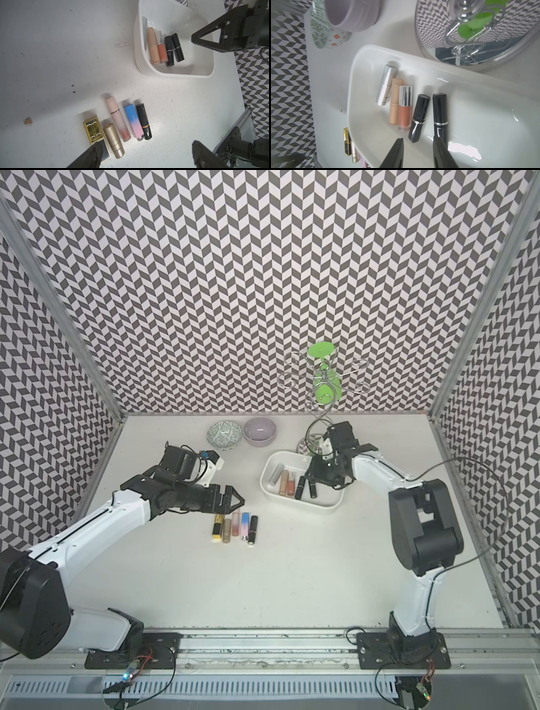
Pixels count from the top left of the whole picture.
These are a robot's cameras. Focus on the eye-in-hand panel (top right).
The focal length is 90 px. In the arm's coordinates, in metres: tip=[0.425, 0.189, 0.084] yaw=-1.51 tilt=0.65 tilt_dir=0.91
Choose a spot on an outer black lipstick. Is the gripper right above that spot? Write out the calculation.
Outer black lipstick: at (439, 110)
Going straight down, the gripper lands at: (432, 124)
Error right in the picture ≈ 0.011 m
Error up in the picture ≈ 0.021 m
Picture right, in the arm's axes = (cos(yaw), sin(yaw)) = (cos(-1.51), sin(-1.51)) = (0.061, -0.998)
Picture up, in the arm's axes = (-sin(yaw), cos(yaw)) = (0.998, 0.061)
Move = error right * picture right + error up * picture up = 0.011 * (0.061, -0.998) + 0.021 * (0.998, 0.061) = (0.022, -0.010) m
New position = tip + move = (0.425, 0.189) + (0.022, -0.010) = (0.447, 0.179) m
Distance to move = sqrt(0.022^2 + (-0.010)^2) = 0.024 m
Lined up (within 0.02 m)? 0.024 >= 0.02, so no
